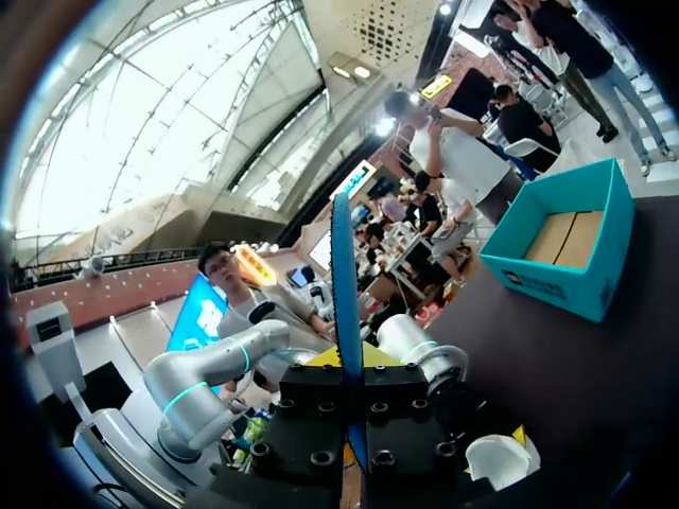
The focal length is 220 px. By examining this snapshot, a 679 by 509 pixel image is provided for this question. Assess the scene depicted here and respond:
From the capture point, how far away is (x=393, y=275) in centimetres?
267.3

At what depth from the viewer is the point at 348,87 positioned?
15.834 ft

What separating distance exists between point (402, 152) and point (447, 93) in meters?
2.421

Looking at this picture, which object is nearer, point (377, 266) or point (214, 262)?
point (214, 262)

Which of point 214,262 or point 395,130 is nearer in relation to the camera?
point 214,262

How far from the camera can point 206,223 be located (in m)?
4.700

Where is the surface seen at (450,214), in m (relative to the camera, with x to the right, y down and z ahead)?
(1.001, -0.484, 2.165)

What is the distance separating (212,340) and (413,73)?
22.996 feet

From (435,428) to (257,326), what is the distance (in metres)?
0.648

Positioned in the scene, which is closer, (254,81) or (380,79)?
(254,81)

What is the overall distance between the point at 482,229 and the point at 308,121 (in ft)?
17.844

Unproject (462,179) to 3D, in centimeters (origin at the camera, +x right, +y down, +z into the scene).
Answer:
(61.3, -46.4, 111.6)

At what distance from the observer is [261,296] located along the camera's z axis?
1.031m

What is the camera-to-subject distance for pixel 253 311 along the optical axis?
94.5cm

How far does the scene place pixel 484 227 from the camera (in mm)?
2255

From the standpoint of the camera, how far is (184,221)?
158.05 inches

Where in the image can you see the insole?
(342, 266)

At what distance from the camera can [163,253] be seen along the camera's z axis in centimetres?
365.7
